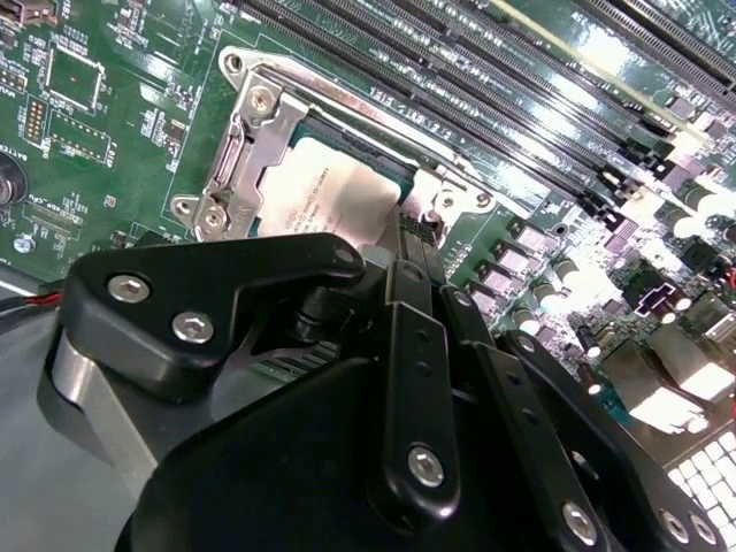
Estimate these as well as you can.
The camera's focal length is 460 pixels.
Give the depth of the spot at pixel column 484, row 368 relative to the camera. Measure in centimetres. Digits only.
9.4

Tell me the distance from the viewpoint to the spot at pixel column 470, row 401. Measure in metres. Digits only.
0.092

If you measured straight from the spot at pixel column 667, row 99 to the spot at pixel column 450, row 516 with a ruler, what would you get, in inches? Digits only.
5.6

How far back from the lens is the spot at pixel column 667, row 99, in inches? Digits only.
5.5

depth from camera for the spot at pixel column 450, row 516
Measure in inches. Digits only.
2.6

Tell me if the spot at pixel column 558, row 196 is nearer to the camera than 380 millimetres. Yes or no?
Yes.

